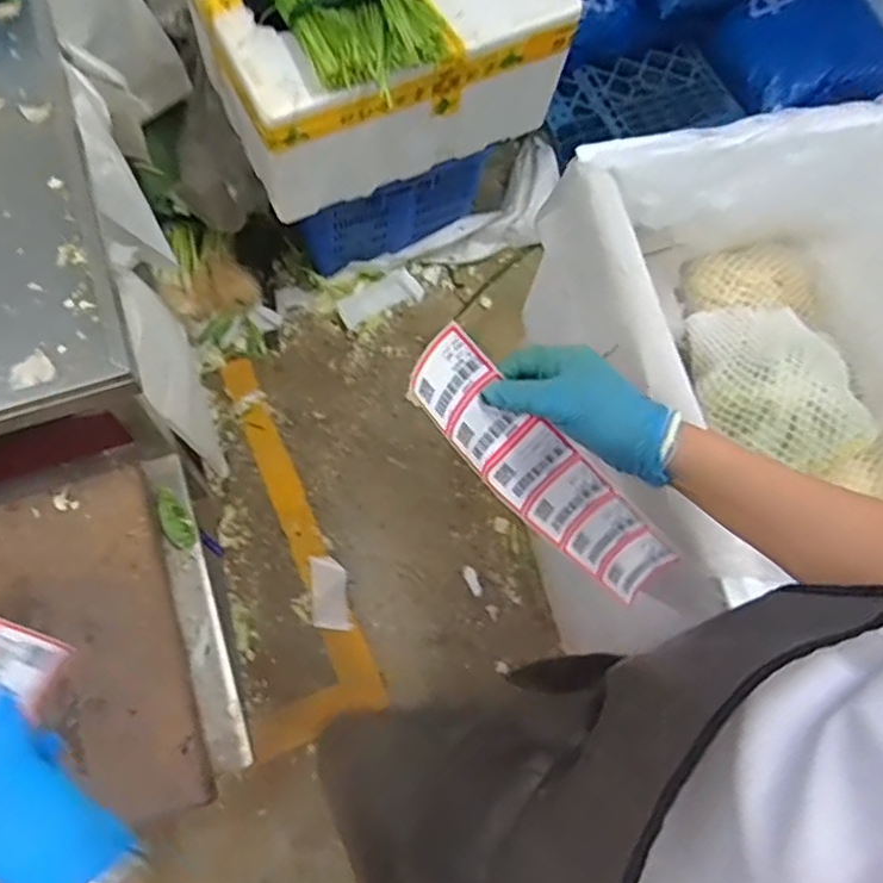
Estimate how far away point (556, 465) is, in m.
0.550
